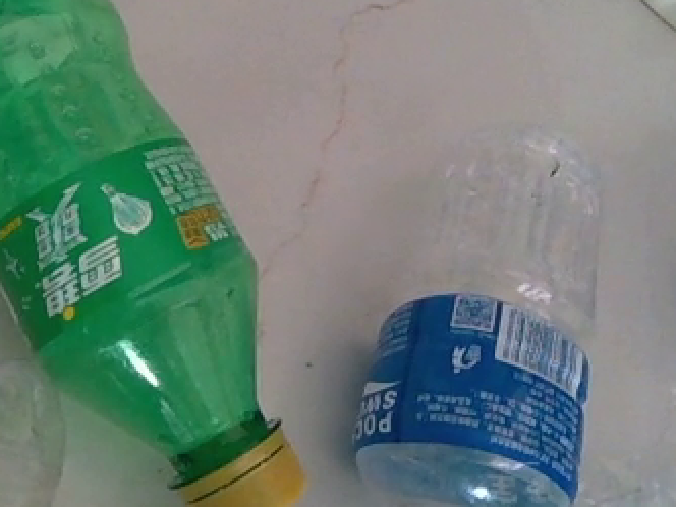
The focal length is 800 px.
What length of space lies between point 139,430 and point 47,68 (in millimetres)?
91

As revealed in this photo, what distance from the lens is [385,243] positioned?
0.296 m

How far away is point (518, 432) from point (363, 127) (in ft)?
0.454

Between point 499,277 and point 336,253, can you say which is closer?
point 499,277

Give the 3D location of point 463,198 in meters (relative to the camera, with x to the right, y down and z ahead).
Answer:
(0.040, -0.018, 0.262)

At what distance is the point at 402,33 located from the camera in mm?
341

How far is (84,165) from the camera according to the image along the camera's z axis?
18.0cm

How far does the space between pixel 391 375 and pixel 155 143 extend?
0.096 meters

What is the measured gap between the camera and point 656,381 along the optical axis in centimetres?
34.6

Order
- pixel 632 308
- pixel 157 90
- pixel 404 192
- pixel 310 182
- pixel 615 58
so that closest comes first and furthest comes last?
pixel 157 90, pixel 310 182, pixel 404 192, pixel 632 308, pixel 615 58

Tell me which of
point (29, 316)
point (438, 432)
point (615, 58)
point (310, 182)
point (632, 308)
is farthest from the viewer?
point (615, 58)

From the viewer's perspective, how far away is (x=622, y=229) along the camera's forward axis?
1.218 ft

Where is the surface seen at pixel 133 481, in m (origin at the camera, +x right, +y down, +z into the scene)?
(-0.056, 0.062, 0.221)

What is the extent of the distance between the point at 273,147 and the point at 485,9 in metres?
0.153

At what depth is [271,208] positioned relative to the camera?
0.903 ft

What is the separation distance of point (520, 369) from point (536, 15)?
23.3 centimetres

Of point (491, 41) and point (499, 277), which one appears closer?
point (499, 277)

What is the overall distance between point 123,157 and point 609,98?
0.292 meters

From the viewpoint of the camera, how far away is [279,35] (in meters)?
0.304

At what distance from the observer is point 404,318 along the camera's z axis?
245 mm

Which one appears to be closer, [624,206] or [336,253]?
[336,253]

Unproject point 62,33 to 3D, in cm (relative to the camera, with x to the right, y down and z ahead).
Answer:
(-6.8, -5.4, 18.9)

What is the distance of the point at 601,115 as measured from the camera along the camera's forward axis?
39.5 centimetres
